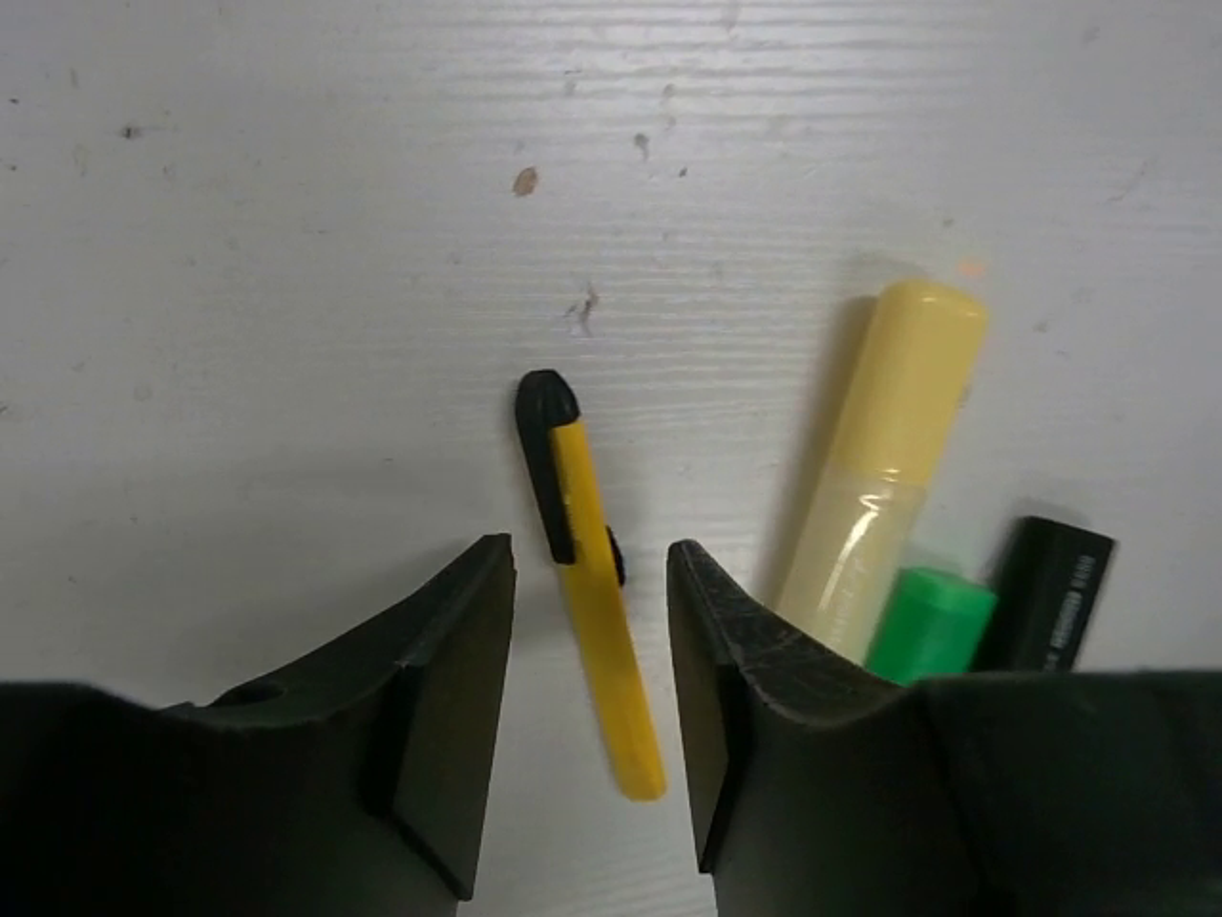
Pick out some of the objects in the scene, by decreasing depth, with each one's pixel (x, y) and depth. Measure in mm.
- green plastic cap: [934, 621], 172 mm
- yellow glue stick: [917, 358], 154 mm

